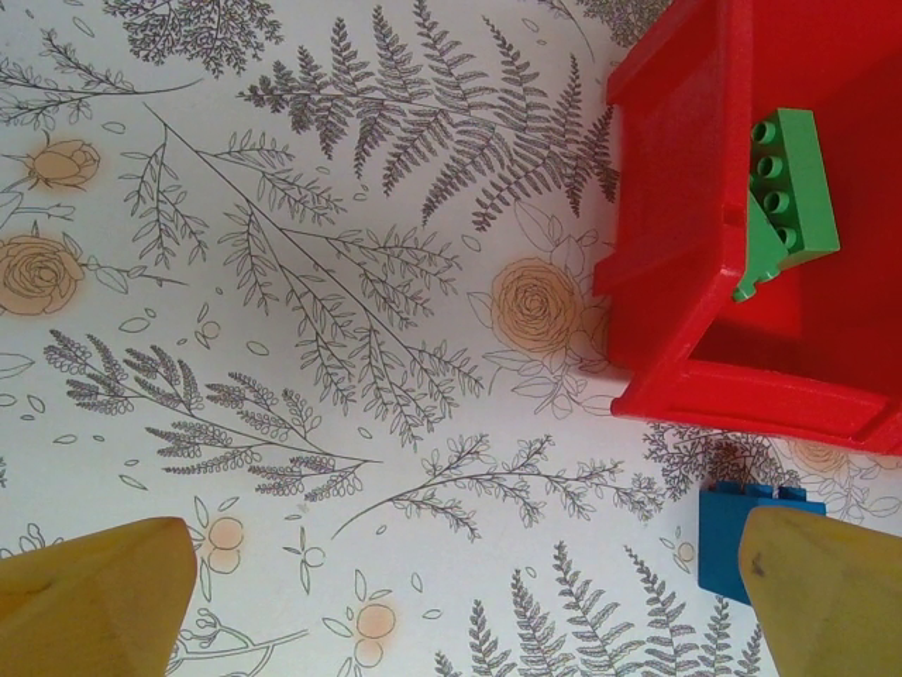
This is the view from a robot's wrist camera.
How much do the fingers need to go left or right to get in line with the blue lego (m)? -> Right: 0.103 meters.
The green brick at (791, 189) - up or down from the gripper's centerline in the wrist image? -> Up.
How much farther forward along the tool axis is the blue lego than the fingertips (m)? -> 0.094 meters.
Which direction and how far sideways to align the fingertips with the green brick at (791, 189) (m)? -> Right: 0.137 meters.
